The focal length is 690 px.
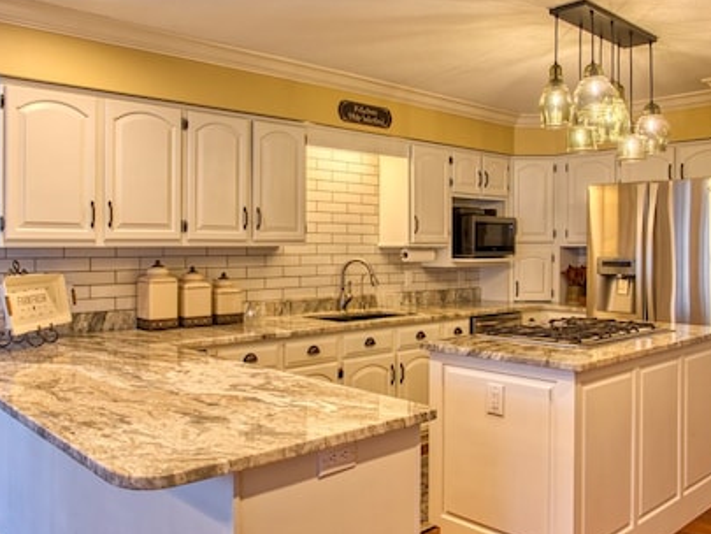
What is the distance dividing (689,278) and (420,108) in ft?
7.00

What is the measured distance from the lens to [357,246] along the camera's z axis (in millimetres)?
4942

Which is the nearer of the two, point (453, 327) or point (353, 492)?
point (353, 492)

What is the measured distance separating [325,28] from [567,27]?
1190 millimetres

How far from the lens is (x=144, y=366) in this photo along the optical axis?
8.53 ft

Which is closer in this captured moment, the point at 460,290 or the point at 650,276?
the point at 650,276

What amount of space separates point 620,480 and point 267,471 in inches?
72.5

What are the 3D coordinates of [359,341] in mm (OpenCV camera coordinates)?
(21, 446, 4104)

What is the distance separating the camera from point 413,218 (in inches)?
192

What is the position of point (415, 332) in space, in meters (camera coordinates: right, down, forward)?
(0.39, 0.43, 4.47)

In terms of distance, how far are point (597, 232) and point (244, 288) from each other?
2.51 m

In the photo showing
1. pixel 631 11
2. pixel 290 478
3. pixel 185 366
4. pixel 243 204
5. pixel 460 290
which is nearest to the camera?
pixel 290 478

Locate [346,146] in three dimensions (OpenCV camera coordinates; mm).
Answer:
(-57, -783, 4480)

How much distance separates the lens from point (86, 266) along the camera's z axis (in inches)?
142

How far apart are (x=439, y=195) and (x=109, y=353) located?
9.42 ft

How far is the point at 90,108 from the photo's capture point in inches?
130

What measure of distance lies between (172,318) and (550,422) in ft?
6.81

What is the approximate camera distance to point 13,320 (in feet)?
9.65

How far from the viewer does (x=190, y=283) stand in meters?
3.80

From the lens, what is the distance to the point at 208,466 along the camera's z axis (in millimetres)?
1406

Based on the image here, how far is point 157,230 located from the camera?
3542 mm

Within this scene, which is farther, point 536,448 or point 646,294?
point 646,294

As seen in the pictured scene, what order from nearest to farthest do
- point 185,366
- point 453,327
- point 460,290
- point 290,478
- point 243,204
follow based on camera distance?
point 290,478
point 185,366
point 243,204
point 453,327
point 460,290
